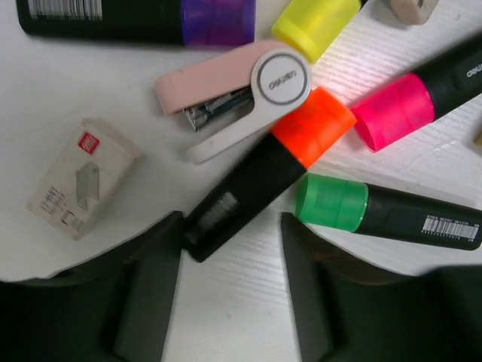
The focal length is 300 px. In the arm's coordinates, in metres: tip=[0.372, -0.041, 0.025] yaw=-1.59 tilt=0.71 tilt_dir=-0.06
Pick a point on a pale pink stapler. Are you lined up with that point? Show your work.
Pale pink stapler: pixel (265, 73)
Where the gripper would land, going straight down: (231, 217)
Error right in the image ≈ 0.015 m
Error up in the image ≈ 0.066 m
Image right, in the arm's axes = (cos(yaw), sin(yaw)) = (cos(-1.59), sin(-1.59)) = (-0.019, -1.000)
Image up, in the arm's axes = (-sin(yaw), cos(yaw)) = (1.000, -0.019)
Move = error right × image right + error up × image up = 0.015 × (-0.019, -1.000) + 0.066 × (1.000, -0.019) = (0.066, -0.016) m
Target = tip + move = (0.372, -0.041) + (0.066, -0.016) = (0.438, -0.057) m
Distance to move = √(0.066² + (-0.016)²) = 0.068 m
Lined up (within 0.02 m)? 0.068 ≥ 0.02, so no
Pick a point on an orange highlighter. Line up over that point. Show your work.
Orange highlighter: pixel (302, 136)
Where the gripper would land, going straight down: (231, 217)
Error right in the image ≈ 0.033 m
Error up in the image ≈ 0.041 m
Image right, in the arm's axes = (cos(yaw), sin(yaw)) = (cos(-1.59), sin(-1.59)) = (-0.019, -1.000)
Image up, in the arm's axes = (-sin(yaw), cos(yaw)) = (1.000, -0.019)
Move = error right × image right + error up × image up = 0.033 × (-0.019, -1.000) + 0.041 × (1.000, -0.019) = (0.040, -0.034) m
Target = tip + move = (0.372, -0.041) + (0.040, -0.034) = (0.412, -0.075) m
Distance to move = √(0.040² + (-0.034)²) = 0.052 m
Already lined up (within 0.02 m)? 0.052 ≥ 0.02, so no
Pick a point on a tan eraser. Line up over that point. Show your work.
Tan eraser: pixel (410, 11)
Where the gripper would land, going straight down: (231, 217)
Error right in the image ≈ 0.081 m
Error up in the image ≈ 0.096 m
Image right, in the arm's axes = (cos(yaw), sin(yaw)) = (cos(-1.59), sin(-1.59)) = (-0.019, -1.000)
Image up, in the arm's axes = (-sin(yaw), cos(yaw)) = (1.000, -0.019)
Move = error right × image right + error up × image up = 0.081 × (-0.019, -1.000) + 0.096 × (1.000, -0.019) = (0.094, -0.083) m
Target = tip + move = (0.372, -0.041) + (0.094, -0.083) = (0.466, -0.124) m
Distance to move = √(0.094² + (-0.083)²) = 0.125 m
Already lined up (within 0.02 m)? 0.125 ≥ 0.02, so no
